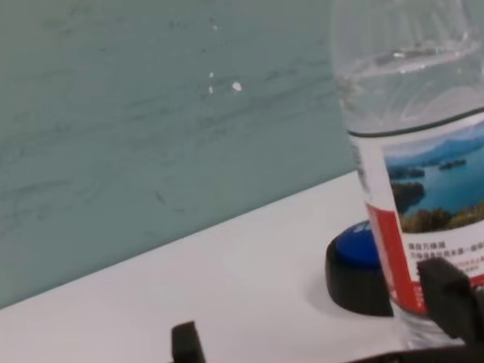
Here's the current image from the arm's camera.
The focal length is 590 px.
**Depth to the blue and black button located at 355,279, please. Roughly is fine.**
The distance from the camera to the blue and black button located at 355,279 is 35 cm.

